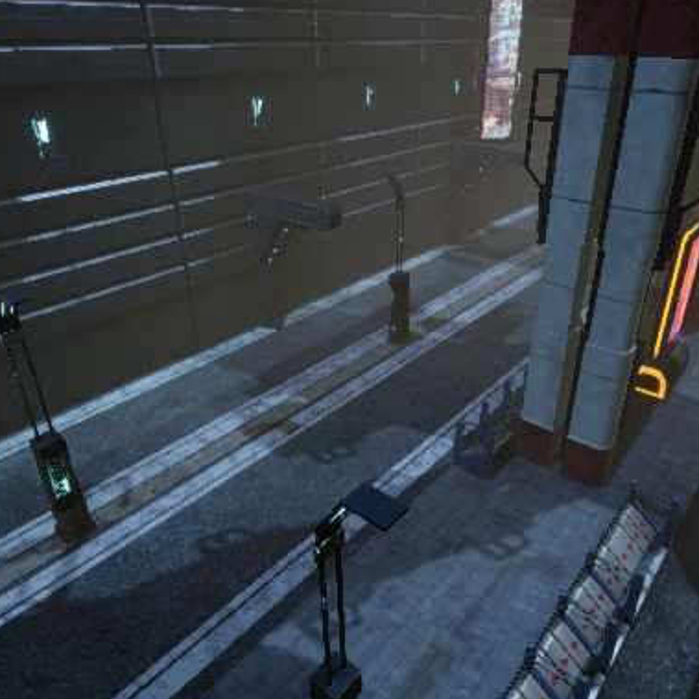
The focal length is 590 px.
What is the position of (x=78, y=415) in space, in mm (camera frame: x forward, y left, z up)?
(16974, 7452, -1845)

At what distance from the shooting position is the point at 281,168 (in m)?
20.1

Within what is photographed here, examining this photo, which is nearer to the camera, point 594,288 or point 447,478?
point 594,288

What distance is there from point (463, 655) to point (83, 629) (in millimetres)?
6768

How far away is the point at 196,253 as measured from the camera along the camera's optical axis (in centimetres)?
1861

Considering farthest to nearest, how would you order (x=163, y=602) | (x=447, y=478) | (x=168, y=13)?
(x=168, y=13)
(x=447, y=478)
(x=163, y=602)

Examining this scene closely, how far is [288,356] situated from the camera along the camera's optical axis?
19.6m

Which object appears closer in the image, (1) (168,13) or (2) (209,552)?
(2) (209,552)

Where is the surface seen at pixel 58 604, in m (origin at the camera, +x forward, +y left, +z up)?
(11.48, 5.40, -4.76)

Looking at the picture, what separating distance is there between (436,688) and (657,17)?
11502 mm

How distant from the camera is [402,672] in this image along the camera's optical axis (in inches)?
389

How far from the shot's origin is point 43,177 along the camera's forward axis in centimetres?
1495

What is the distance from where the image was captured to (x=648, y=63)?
375 inches

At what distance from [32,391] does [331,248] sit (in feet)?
38.2

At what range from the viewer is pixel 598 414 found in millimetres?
12615

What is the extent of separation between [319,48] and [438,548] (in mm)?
16281

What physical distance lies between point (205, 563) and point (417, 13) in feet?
70.4

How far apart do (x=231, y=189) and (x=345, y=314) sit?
619 cm

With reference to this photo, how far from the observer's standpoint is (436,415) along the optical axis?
645 inches

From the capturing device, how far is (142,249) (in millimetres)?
17256

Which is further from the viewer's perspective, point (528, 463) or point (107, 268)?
point (107, 268)

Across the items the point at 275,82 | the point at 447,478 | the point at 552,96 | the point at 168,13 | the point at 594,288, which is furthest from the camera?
the point at 552,96

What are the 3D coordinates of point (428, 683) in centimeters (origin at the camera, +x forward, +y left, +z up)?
(969, -134, -551)
